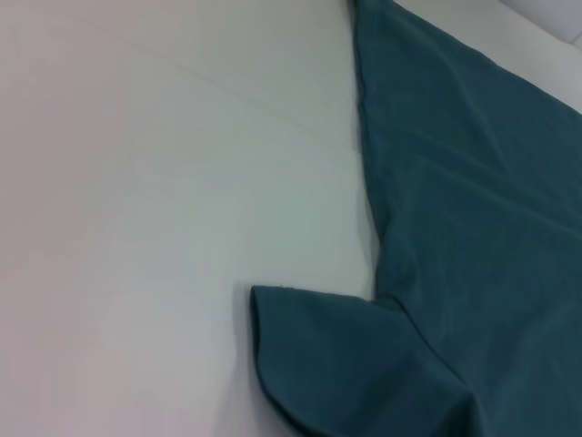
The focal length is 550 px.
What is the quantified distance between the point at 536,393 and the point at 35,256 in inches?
10.09

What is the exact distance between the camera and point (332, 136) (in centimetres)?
36.1

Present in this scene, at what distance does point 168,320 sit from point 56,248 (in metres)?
0.050

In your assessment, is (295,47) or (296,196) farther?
(295,47)

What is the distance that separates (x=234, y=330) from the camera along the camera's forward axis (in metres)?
0.229

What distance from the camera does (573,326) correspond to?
357 mm

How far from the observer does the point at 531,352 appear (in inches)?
12.50

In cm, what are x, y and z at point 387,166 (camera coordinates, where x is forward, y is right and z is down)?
(36.9, 6.9, -3.7)

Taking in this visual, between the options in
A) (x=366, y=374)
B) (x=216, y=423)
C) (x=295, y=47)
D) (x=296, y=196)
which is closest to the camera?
(x=216, y=423)

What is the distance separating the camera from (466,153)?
43.8cm

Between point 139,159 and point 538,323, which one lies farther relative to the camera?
point 538,323

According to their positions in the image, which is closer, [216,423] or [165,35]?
[216,423]

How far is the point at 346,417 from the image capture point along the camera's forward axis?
0.230 metres

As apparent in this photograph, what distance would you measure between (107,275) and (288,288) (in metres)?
0.082

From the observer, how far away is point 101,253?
0.220 metres

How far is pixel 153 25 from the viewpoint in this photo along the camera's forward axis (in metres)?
0.337

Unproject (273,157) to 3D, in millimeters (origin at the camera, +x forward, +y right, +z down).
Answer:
(315, -7, -36)

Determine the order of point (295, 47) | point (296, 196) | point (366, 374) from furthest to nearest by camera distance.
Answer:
1. point (295, 47)
2. point (296, 196)
3. point (366, 374)

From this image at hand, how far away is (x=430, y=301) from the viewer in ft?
0.989

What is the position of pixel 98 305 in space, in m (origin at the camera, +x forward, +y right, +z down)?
(0.206, -0.069, 0.031)

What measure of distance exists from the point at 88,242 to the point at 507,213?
1.008 feet

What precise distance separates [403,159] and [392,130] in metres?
0.030

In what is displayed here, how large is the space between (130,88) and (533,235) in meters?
0.298
